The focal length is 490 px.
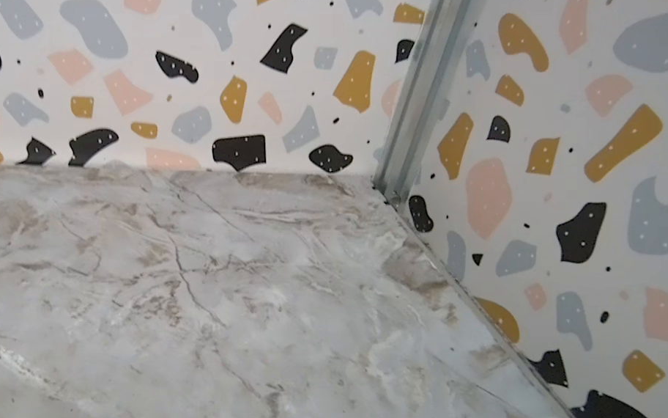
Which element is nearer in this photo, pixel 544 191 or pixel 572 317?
pixel 572 317

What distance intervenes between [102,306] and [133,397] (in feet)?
0.235

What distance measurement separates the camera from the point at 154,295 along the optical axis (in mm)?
298

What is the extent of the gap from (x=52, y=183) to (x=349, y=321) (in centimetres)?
26.4

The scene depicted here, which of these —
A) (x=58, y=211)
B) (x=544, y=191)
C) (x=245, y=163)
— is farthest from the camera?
(x=245, y=163)

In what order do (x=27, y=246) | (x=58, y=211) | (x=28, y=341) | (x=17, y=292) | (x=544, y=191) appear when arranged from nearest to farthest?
(x=28, y=341)
(x=17, y=292)
(x=27, y=246)
(x=58, y=211)
(x=544, y=191)

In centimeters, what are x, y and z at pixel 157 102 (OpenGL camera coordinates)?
(-17.0, 9.6, -46.5)

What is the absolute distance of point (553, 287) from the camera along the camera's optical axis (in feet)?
1.476

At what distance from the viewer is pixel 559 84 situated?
1.519 ft

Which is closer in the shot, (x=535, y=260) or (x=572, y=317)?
(x=572, y=317)

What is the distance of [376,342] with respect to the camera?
0.323 meters

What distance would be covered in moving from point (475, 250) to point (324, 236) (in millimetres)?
175

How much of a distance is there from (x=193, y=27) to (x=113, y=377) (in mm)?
317

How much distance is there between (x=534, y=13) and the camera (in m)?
0.489

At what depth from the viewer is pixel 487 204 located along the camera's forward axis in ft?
1.684

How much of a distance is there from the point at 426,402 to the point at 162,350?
0.496ft

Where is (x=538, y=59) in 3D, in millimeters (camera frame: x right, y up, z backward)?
(153, 106, -482)

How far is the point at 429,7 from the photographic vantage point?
52.0 centimetres

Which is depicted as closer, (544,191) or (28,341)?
(28,341)

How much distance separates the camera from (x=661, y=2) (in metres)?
0.402

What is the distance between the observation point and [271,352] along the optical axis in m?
0.286

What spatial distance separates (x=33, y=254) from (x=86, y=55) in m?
0.202

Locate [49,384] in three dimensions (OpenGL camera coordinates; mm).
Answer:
(-143, -83, -216)
